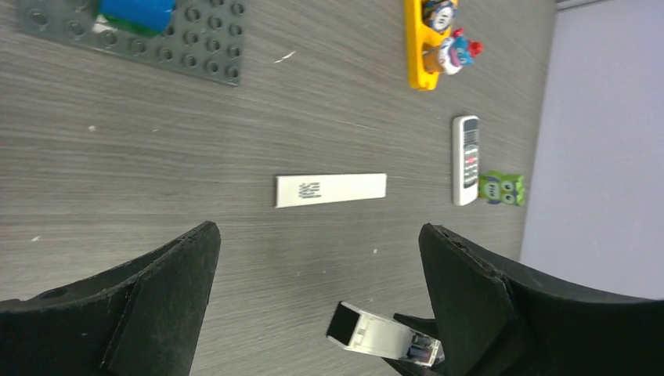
Q1. How far does the hand have to reach forward to get level with the white remote control located at [467, 123]? (in centimeters)
A1. 30.8 cm.

Q2. Estimate the left/right move needed to align the gripper with the yellow holder located at [423, 38]. (in centimeters)
A2. 11.3 cm to the right.

Q3. Align with the white remote control located at [467, 123]: left or right?
A3. Right.

Q4. How far ahead of your fingertips is the yellow holder located at [423, 38], counting only the way the gripper faces? (in centimeters)
A4. 31.1 cm.

